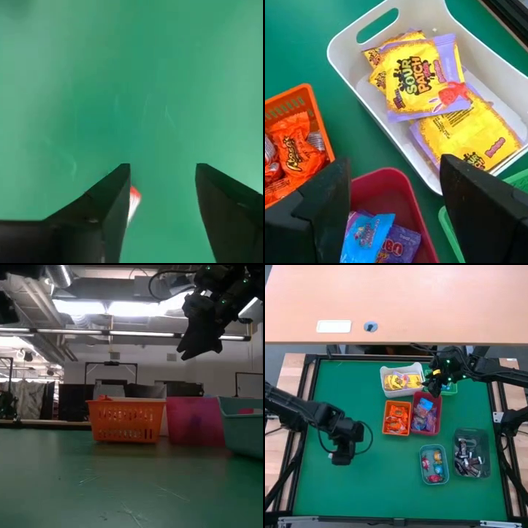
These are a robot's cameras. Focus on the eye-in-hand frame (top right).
Operator: What up/down adjustment of the end effector, in its own frame, centers it on the red bin at (382, 194)? Use cm. Return JSON. Use signs: + is down.
Robot: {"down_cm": 10.7}
Operator: Determine the axial distance between the fingertips and the red bin at (382, 194). Use cm. Return JSON.
Robot: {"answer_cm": 13.8}
